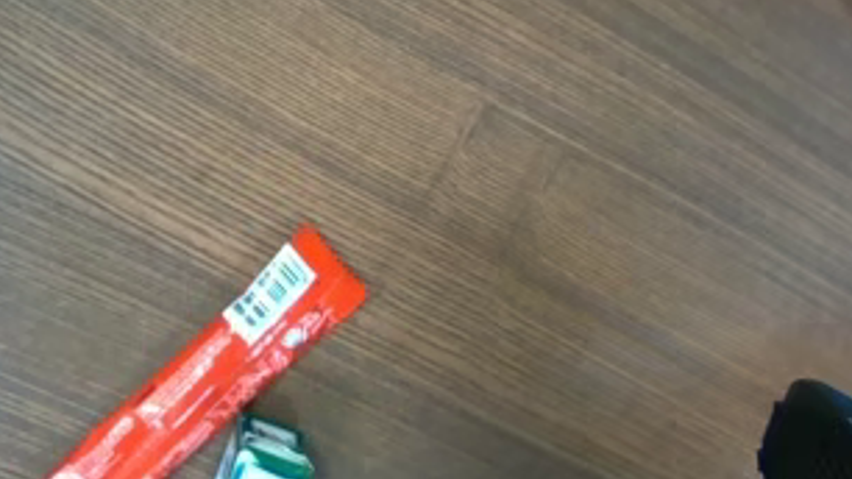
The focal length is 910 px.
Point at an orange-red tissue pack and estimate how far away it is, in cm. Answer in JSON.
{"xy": [304, 293], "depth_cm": 31.6}
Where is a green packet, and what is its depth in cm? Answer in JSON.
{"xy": [268, 469], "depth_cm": 28.2}
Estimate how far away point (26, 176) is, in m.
0.30
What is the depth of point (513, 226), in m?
0.34
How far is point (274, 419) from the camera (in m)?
0.32
